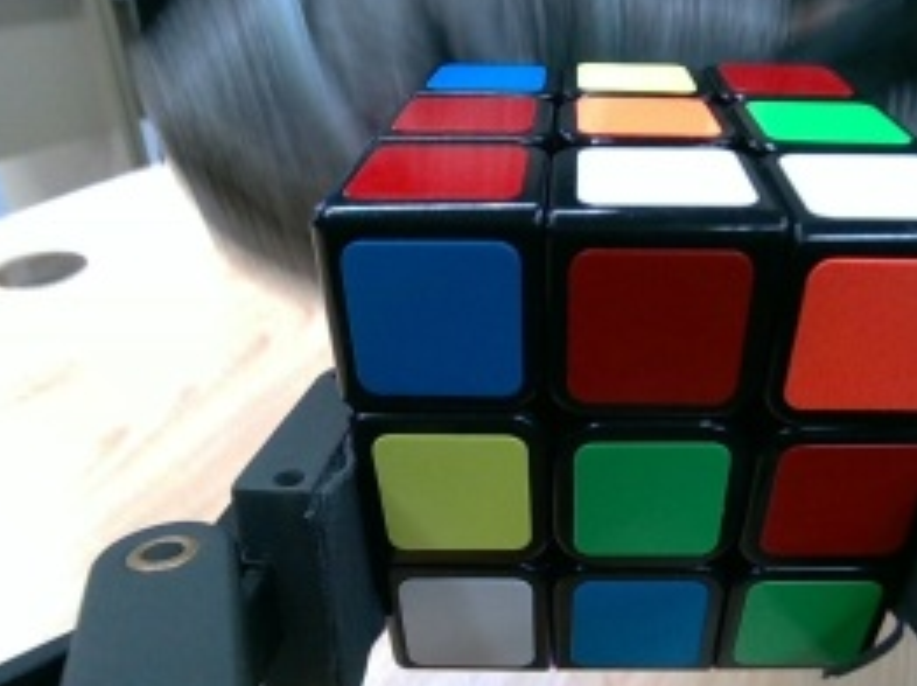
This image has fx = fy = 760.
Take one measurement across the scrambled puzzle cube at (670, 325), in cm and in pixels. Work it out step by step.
Actual size ≈ 8.0 cm
Edges: (670, 64), (670, 666)
Size in the image = 666 - 64 = 602 px
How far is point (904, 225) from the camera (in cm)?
6.9
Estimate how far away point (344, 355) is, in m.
0.078
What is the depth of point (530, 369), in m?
0.077
